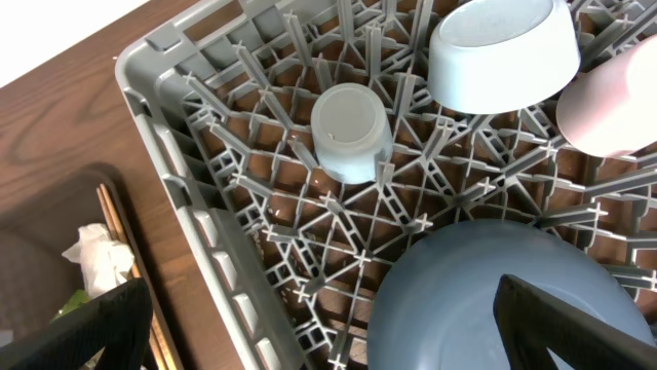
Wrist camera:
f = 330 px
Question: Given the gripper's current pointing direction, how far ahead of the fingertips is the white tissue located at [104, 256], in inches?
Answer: 8.6 inches

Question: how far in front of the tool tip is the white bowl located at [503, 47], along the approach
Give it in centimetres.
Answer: 17.9 centimetres

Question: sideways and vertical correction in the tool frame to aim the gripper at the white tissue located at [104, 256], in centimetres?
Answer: left 24.1 centimetres, down 14.9 centimetres

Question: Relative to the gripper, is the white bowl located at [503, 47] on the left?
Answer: no

